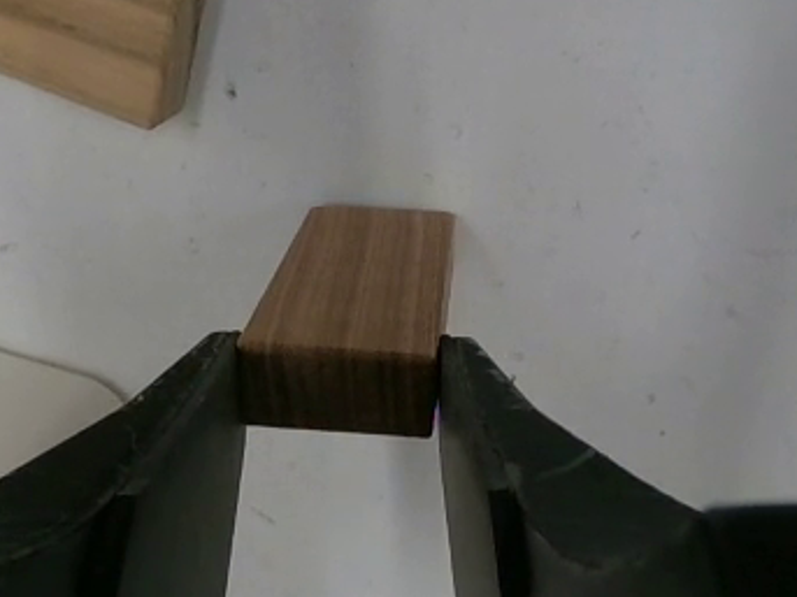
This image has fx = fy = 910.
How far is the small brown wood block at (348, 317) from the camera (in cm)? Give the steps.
Actual size ≈ 3.0 cm
Endpoints: (257, 311), (442, 325)
Apparent size = √((442 - 257)² + (325 - 311)²) = 186 px
Depth = focal length · actual size / apparent size = 910 · 3.0 / 186 = 14.7 cm
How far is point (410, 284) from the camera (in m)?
0.156
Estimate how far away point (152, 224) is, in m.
0.203
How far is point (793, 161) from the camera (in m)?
0.164
